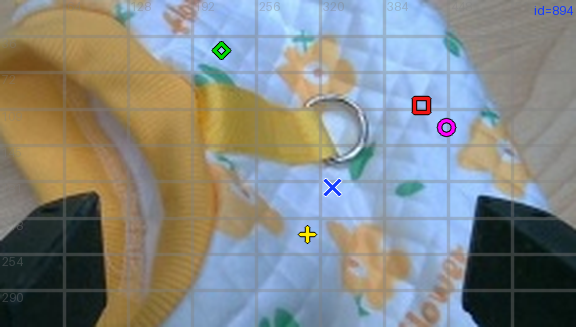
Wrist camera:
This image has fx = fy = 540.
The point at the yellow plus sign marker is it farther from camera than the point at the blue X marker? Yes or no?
no

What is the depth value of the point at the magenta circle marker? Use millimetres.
174 mm

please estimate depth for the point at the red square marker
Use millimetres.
179 mm

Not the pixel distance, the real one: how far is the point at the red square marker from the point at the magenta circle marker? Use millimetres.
11 mm

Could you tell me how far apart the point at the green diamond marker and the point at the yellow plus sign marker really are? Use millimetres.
62 mm

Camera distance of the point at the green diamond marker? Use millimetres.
163 mm

